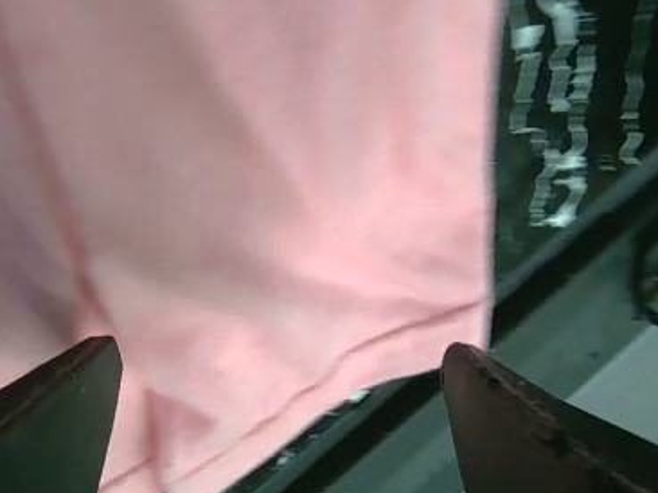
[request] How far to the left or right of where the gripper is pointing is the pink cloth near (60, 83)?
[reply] left: 40mm
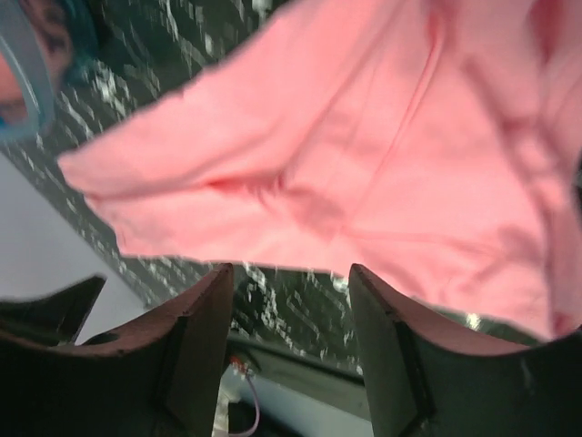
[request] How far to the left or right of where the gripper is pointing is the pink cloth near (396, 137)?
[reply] right: 61mm
